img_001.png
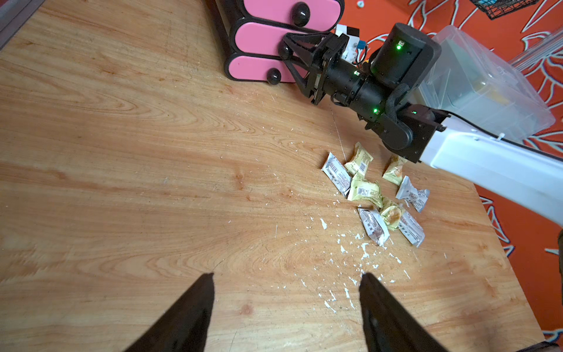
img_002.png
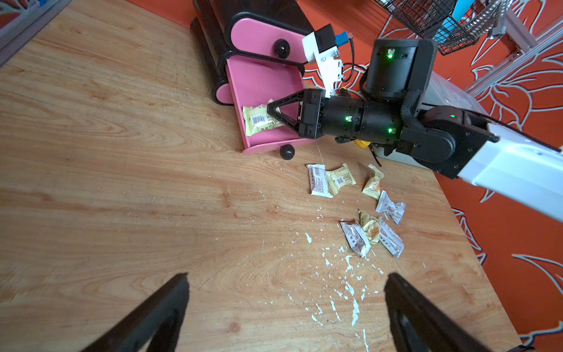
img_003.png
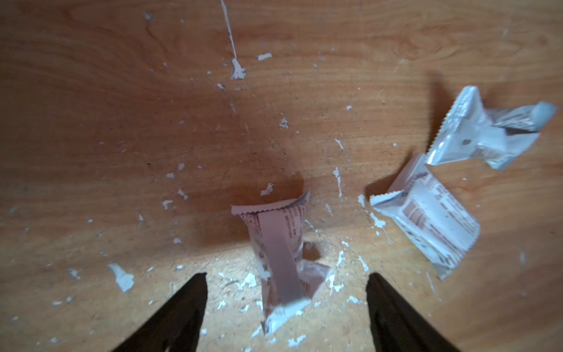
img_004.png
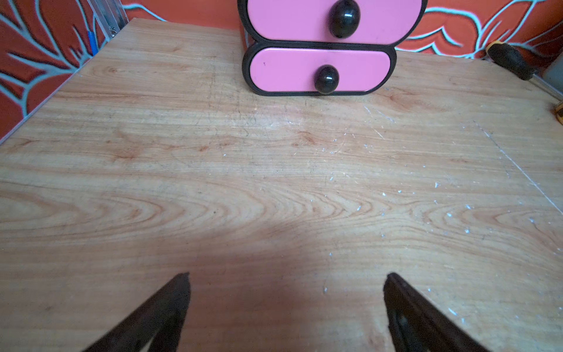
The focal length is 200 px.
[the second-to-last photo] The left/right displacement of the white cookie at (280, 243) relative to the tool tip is 0.2 cm left.
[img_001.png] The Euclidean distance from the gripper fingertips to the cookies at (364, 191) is 33.8 cm.
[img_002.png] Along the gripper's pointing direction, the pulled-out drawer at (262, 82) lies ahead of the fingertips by 36.5 cm.
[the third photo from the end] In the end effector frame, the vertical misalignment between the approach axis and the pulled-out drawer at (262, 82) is 5.7 cm up.
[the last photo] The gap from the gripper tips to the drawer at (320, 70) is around 22.1 cm.
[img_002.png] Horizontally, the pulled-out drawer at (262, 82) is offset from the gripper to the left.
